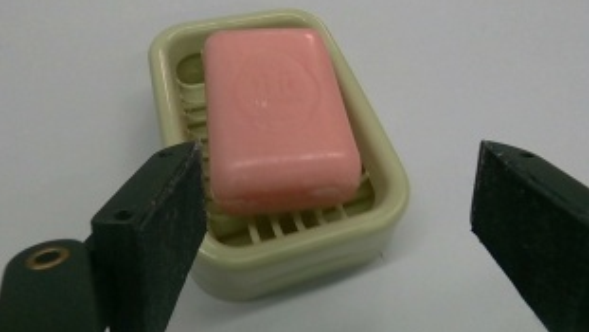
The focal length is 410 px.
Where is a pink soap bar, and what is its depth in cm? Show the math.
Pixel: (285, 167)
Endpoints: (207, 124), (347, 115)
Span in pixels = √((347 − 207)² + (124 − 115)²) = 140 px
Physical span ≈ 5.3 cm
Depth = focal length × physical span ÷ span in pixels = 410 × 5.3 ÷ 140 = 15.5 cm
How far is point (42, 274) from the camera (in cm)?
6.2
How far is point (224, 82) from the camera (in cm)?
16.1
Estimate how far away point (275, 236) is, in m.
0.148
